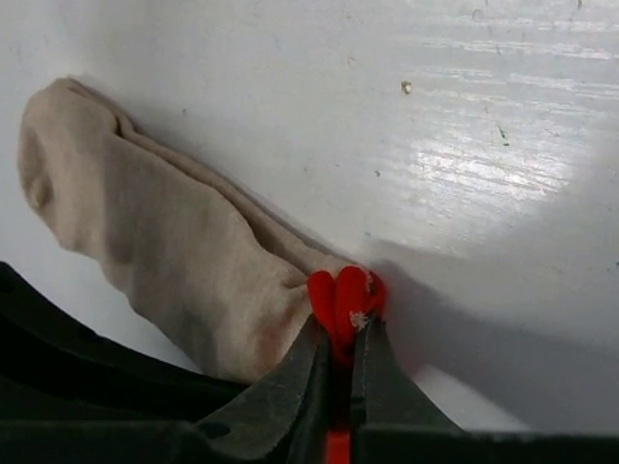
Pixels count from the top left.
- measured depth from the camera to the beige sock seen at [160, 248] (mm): 205
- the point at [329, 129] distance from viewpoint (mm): 144
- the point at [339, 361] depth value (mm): 117
